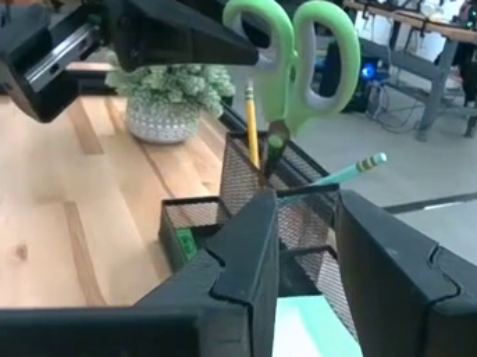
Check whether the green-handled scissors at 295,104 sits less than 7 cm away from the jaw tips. No.
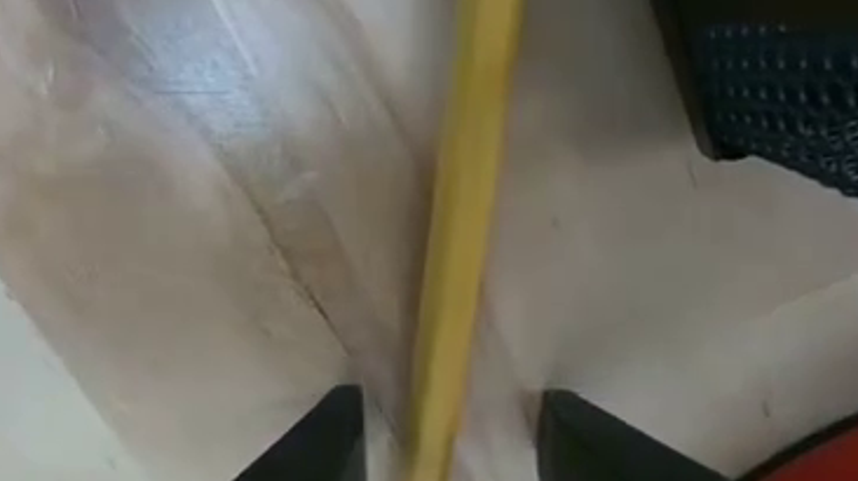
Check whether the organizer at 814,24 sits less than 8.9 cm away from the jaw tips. Yes.
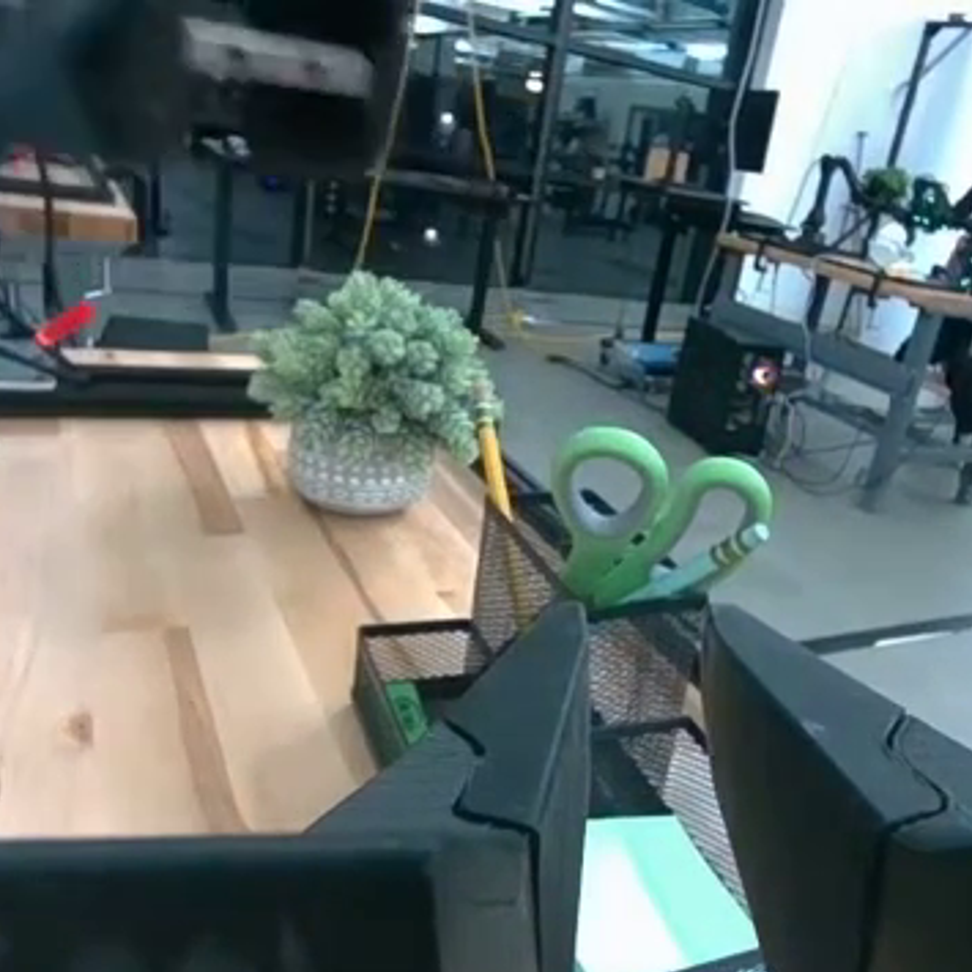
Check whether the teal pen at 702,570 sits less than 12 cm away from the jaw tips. No.
